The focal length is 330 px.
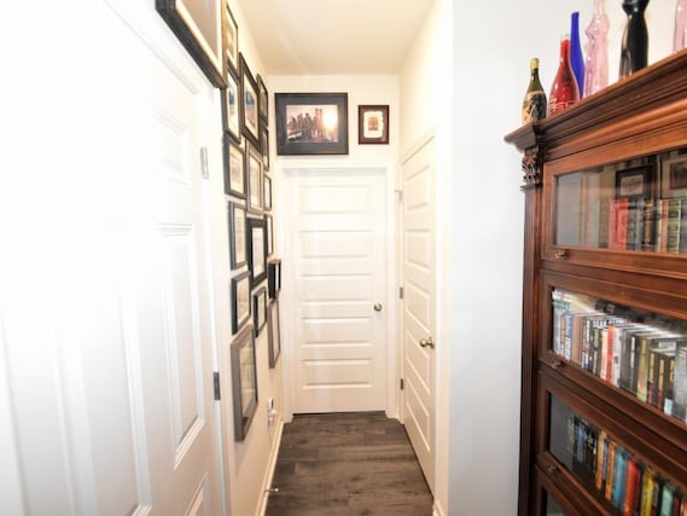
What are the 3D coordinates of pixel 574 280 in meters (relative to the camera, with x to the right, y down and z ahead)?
(0.78, 0.08, 1.12)

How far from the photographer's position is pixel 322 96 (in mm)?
2568

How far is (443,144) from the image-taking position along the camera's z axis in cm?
159

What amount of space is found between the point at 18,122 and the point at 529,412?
173 cm

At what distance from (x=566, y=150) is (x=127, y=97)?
1.28 m

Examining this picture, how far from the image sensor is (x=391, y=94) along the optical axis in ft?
8.51

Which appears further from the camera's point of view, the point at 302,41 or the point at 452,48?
the point at 302,41

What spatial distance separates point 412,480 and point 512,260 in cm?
156

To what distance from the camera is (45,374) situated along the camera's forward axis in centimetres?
48

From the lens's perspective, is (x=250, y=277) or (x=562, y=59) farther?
(x=250, y=277)

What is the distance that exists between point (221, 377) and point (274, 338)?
124cm

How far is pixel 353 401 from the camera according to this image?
287cm

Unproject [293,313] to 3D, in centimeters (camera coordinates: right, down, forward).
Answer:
(-41, 46, 277)

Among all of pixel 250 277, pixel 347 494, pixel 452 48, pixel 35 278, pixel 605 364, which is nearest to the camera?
pixel 35 278

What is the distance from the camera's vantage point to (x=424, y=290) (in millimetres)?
1997

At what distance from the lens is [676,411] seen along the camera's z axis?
81cm

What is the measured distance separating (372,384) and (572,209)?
2157mm

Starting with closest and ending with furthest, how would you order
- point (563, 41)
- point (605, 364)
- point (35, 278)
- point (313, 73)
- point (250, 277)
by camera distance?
point (35, 278) < point (605, 364) < point (563, 41) < point (250, 277) < point (313, 73)

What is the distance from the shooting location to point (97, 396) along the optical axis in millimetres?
578

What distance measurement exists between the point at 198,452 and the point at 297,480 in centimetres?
142

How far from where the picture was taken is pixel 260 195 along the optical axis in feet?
6.71

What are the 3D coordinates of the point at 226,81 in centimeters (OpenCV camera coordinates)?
(-43, -65, 124)

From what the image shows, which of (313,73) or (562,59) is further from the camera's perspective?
(313,73)
